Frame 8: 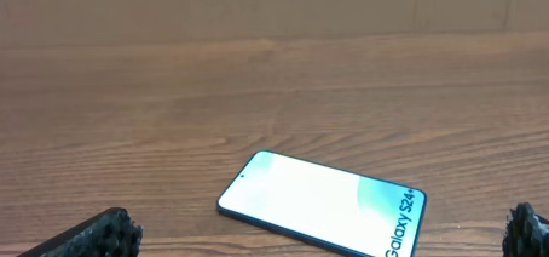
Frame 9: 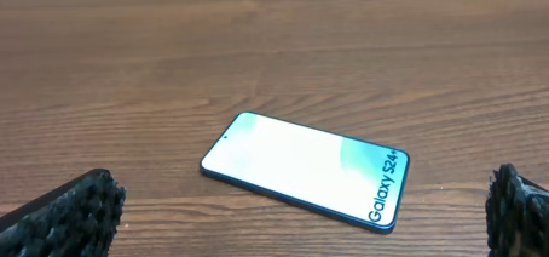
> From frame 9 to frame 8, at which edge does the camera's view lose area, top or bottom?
bottom
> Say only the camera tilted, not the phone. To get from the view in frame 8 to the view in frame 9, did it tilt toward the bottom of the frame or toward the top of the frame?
toward the bottom of the frame
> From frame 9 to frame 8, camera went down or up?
up
